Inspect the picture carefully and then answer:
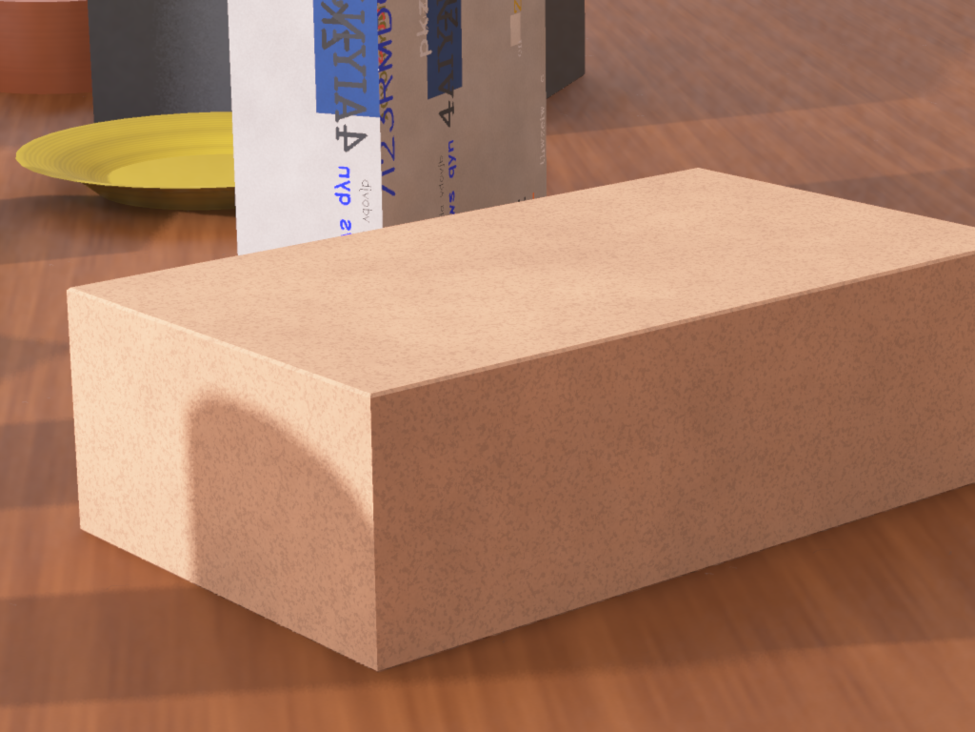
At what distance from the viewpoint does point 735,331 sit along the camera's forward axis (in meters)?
0.685

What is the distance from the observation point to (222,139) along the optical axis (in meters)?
1.222

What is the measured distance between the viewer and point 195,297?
0.700 meters

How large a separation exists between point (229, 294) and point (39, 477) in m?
0.110

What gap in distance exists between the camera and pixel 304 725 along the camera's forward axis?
0.603 m

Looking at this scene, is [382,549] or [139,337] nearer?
[382,549]

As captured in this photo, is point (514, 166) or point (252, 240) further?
point (514, 166)

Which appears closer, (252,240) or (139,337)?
(139,337)

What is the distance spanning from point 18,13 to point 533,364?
2.636 ft

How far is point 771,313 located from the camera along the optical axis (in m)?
0.692

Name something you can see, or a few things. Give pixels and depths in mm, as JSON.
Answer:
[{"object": "box", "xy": [523, 403], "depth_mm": 643}]

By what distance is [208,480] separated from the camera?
2.212ft

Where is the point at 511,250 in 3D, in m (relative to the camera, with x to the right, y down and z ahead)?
(0.007, -0.032, 0.747)

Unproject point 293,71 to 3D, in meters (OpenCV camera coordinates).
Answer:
(-0.068, -0.103, 0.938)

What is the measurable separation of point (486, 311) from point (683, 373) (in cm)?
5.3

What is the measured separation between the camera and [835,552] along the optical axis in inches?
27.86

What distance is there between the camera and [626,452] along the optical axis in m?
0.668

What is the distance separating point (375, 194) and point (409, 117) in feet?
0.108
